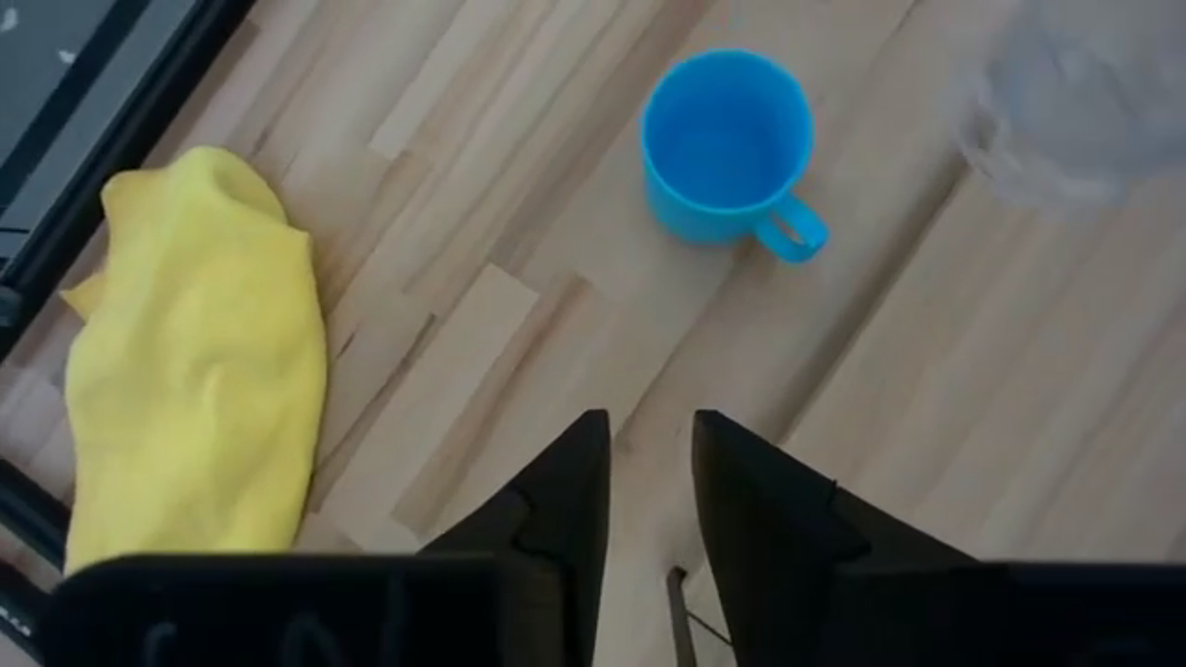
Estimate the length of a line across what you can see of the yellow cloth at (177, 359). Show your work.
Real size ≈ 16.6 cm
Endpoints: (70, 361), (326, 357)
Size in pixels = sqrt((326 - 70)^2 + (361 - 357)^2) = 256 px
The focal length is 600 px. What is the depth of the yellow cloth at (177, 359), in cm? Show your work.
Distance = focal length * real size / size in pixels = 600 * 16.6 / 256 = 38.9 cm
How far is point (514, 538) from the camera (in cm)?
6.2
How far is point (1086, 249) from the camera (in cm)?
33.4
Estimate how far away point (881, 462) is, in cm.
33.7
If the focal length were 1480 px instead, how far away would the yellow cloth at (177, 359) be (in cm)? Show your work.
Distance = focal length * real size / size in pixels = 1480 * 16.6 / 256 = 96.0 cm
